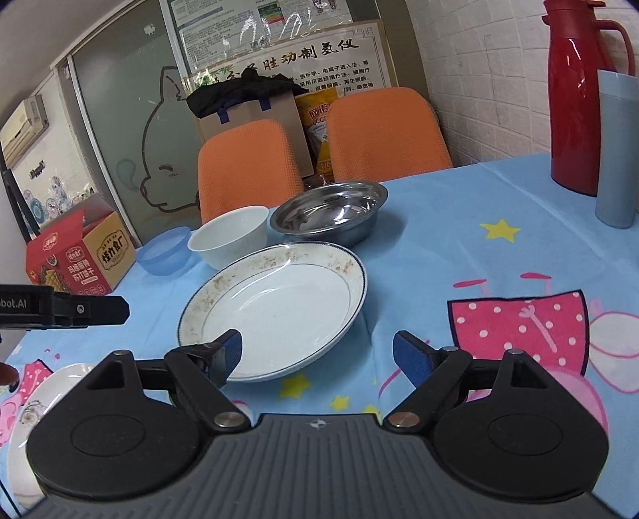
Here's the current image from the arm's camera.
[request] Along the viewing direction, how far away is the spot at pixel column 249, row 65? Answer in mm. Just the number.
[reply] 1106
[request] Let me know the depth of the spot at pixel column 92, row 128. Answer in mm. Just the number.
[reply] 1233
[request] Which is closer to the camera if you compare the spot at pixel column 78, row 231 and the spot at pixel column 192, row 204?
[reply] spot at pixel column 78, row 231
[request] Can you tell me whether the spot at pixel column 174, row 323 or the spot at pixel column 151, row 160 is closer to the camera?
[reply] spot at pixel column 174, row 323
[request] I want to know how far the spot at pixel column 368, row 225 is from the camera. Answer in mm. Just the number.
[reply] 325
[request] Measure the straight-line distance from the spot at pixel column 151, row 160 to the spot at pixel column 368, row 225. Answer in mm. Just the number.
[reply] 1512
